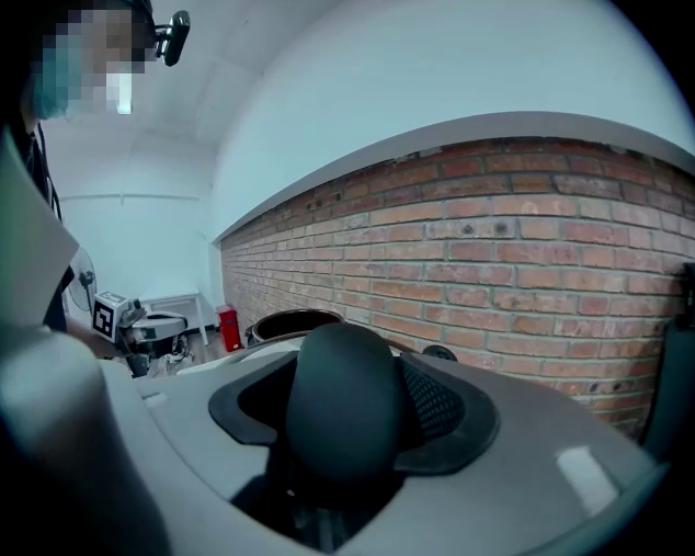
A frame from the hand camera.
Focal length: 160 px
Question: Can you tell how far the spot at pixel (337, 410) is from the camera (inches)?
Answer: 2.4 in

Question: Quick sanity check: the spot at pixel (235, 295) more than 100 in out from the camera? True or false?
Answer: false

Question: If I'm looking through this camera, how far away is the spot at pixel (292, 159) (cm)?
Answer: 57.9 cm

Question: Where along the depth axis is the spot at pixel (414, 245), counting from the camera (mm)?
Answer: 458 mm

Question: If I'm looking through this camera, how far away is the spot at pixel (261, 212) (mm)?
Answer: 941 mm

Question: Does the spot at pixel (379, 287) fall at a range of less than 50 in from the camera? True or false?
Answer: true

